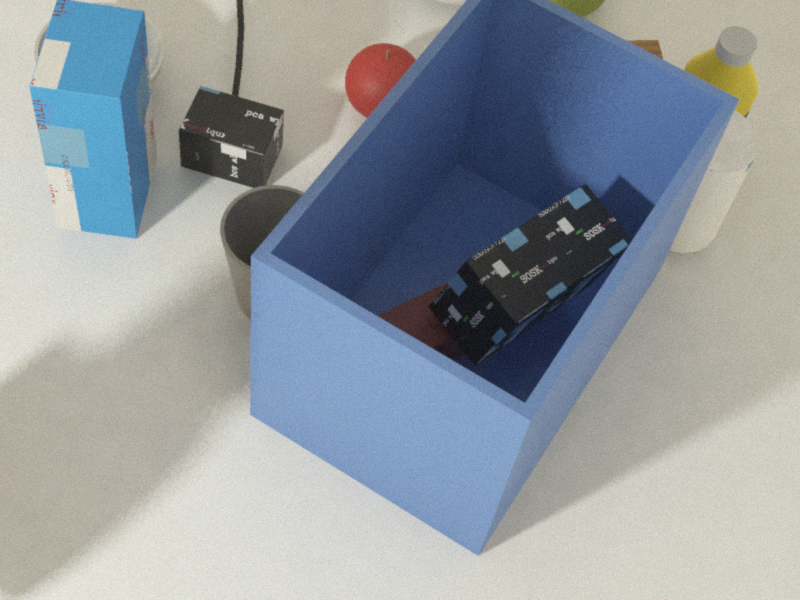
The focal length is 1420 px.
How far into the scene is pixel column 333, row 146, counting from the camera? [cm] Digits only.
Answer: 120
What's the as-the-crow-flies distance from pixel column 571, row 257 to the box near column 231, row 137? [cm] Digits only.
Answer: 30
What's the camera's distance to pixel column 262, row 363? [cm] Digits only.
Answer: 99
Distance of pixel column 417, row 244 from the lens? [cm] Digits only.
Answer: 116
